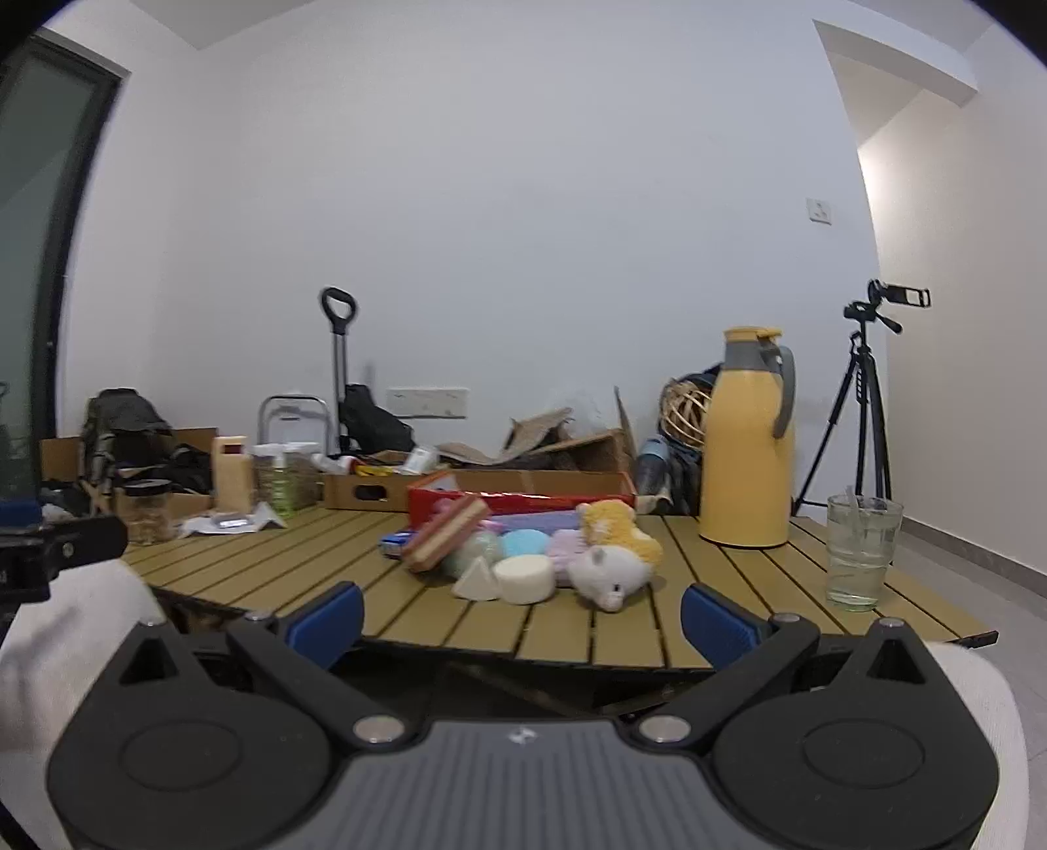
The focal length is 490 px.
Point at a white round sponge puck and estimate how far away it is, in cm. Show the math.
Location: (525, 579)
Edge pixels: (498, 586), (554, 572)
Apparent size = sqrt((554 - 498)^2 + (586 - 572)^2) = 58 px
Physical size: about 5.7 cm
Distance = focal length * physical size / apparent size = 490 * 5.7 / 58 = 48.2 cm
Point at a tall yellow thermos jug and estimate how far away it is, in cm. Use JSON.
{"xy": [746, 464], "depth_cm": 61.7}
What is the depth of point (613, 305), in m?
1.357
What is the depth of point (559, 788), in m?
0.042
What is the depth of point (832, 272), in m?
1.246
